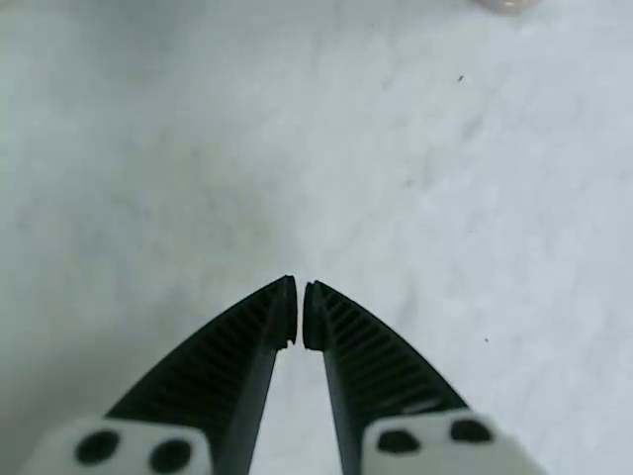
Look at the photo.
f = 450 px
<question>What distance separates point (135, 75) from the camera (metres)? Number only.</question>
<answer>0.181</answer>
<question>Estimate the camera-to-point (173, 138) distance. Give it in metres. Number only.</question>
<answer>0.179</answer>
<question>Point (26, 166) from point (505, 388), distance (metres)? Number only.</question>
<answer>0.204</answer>
